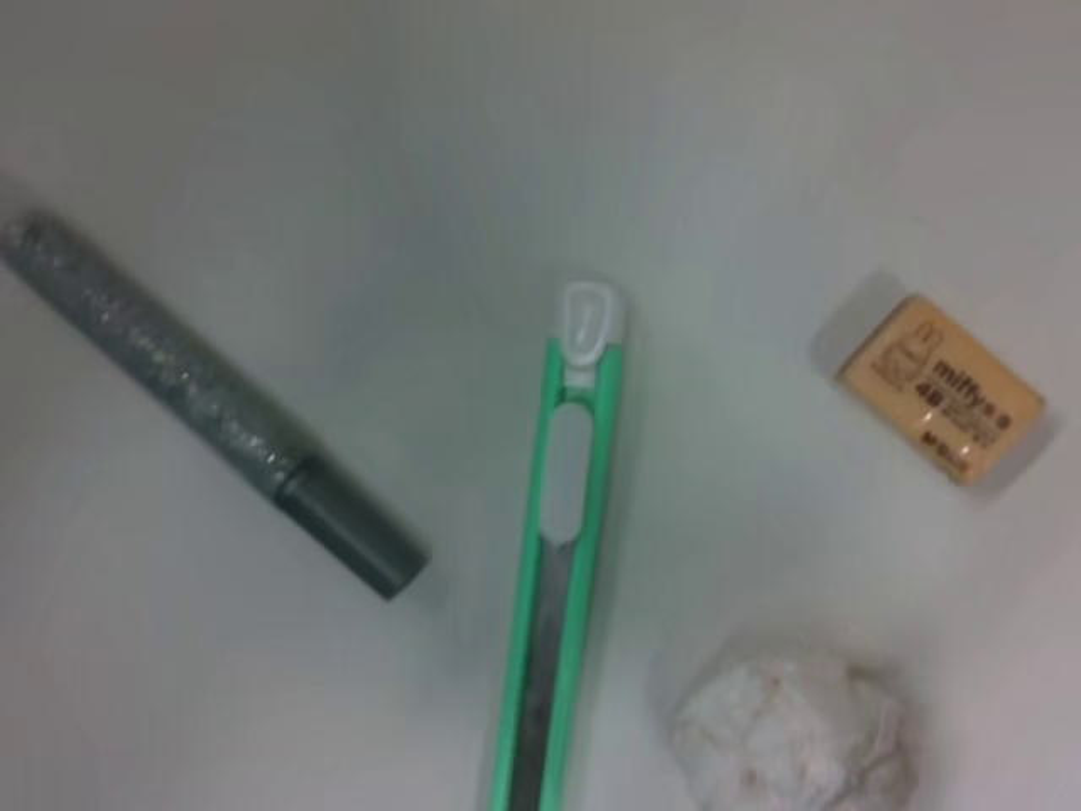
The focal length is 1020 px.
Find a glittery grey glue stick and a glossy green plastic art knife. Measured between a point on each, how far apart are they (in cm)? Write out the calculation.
Glittery grey glue stick: pixel (205, 408), depth: about 21.9 cm
Glossy green plastic art knife: pixel (558, 560), depth: about 20.9 cm
Gap across the image: about 8.1 cm
Depth gap = 21.9 - 20.9 = 1.0 cm
Distance = sqrt(gap across the image^2 + depth gap^2) = sqrt(8.1^2 + 1.0^2) = 8.2 cm
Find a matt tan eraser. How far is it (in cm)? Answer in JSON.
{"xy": [941, 389], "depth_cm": 19.4}
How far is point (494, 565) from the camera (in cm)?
21.8
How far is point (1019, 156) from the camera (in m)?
0.20
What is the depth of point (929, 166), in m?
0.20
